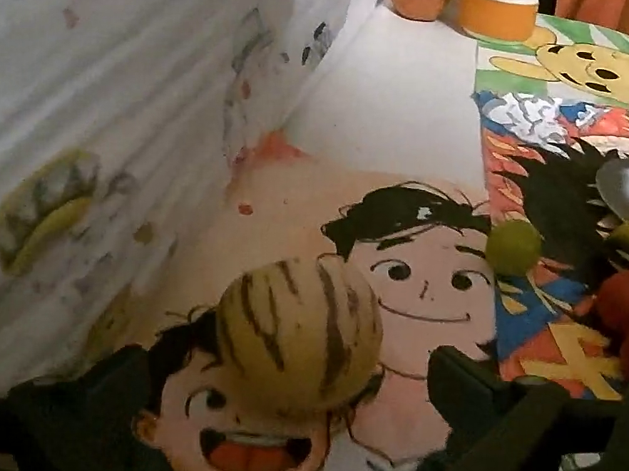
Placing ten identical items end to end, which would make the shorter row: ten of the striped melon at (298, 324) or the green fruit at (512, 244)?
the green fruit
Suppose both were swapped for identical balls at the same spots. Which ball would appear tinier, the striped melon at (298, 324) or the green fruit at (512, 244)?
the green fruit
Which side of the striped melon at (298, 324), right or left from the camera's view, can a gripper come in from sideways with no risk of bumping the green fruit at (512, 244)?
left
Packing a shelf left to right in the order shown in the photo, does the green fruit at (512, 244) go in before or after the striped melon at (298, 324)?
after
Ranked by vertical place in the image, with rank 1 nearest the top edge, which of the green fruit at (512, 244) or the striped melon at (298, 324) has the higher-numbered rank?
the striped melon
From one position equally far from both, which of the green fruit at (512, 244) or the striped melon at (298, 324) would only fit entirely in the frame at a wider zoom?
the striped melon
